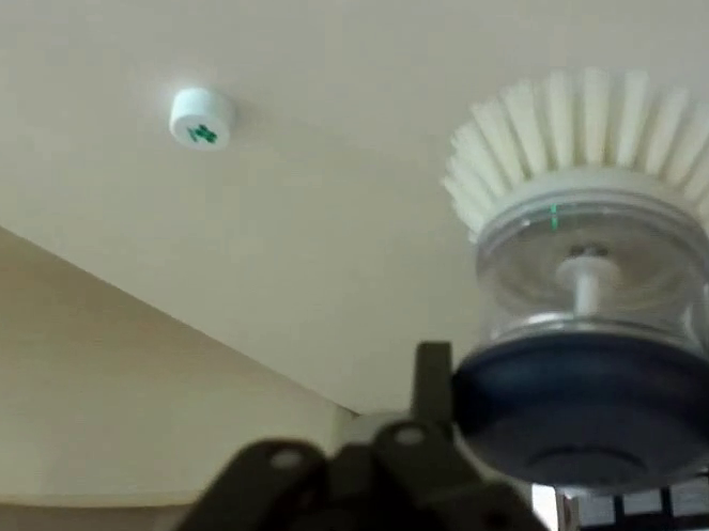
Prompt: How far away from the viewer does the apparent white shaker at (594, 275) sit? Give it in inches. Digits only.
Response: 5.9

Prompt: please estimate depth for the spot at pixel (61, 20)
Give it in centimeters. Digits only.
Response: 36.7

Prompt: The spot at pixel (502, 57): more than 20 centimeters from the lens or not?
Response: Yep.

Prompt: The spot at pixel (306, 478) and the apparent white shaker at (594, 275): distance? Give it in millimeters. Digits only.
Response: 72

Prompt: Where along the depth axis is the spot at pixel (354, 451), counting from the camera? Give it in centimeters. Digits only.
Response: 12.5

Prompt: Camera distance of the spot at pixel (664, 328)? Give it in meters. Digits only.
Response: 0.139

